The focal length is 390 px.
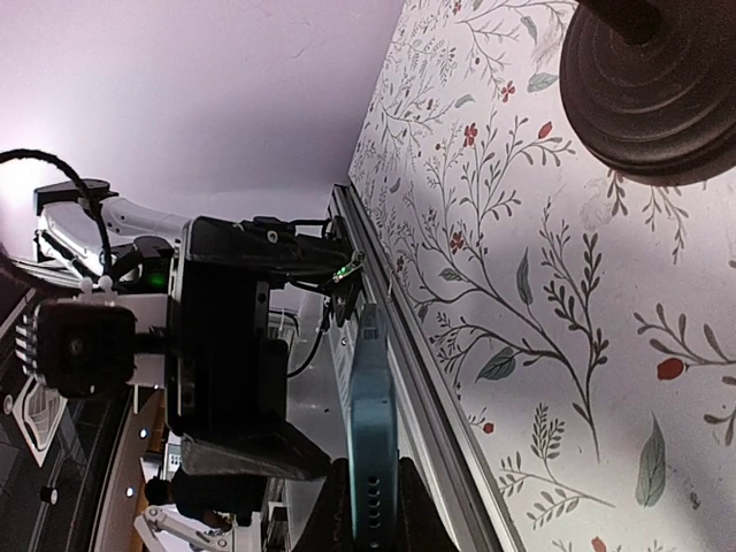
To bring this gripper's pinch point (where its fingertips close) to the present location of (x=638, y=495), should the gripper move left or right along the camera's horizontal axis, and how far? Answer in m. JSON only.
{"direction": "right", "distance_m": 0.089}

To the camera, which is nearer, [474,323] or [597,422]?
[597,422]

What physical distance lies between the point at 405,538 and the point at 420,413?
7.89 inches

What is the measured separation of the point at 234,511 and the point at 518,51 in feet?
9.535

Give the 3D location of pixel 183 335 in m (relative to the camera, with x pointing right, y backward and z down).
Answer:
(-0.091, -0.176, 0.030)

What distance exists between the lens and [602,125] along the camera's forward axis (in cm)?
12.4

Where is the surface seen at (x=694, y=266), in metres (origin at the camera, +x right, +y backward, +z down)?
(0.105, -0.096, -0.002)

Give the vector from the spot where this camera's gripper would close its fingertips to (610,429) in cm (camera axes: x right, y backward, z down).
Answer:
(8.6, -2.3, 0.4)

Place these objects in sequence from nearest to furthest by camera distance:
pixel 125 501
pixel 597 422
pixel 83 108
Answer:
pixel 597 422 < pixel 83 108 < pixel 125 501

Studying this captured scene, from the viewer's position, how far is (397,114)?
42.4 cm

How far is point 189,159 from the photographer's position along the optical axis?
62.2 centimetres

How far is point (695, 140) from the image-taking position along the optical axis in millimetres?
87

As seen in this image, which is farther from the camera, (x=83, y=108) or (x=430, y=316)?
(x=83, y=108)

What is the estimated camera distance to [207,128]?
60.1cm

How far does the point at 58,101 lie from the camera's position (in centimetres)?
50.4

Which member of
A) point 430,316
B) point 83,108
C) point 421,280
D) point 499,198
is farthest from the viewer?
point 83,108

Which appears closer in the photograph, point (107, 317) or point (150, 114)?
point (107, 317)

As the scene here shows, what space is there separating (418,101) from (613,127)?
0.904ft

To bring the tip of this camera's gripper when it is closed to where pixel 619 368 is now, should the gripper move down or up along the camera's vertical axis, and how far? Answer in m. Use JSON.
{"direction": "up", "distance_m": 0.018}

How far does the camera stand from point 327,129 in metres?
0.643

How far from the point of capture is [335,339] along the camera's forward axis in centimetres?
49.1

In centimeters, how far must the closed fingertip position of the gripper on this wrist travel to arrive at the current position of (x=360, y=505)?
3.1

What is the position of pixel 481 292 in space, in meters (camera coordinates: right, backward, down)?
(0.063, -0.215, 0.011)

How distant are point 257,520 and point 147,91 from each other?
0.976 m

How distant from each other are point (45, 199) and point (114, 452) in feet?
18.677

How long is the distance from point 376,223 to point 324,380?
224 millimetres

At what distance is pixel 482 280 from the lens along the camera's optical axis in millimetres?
217
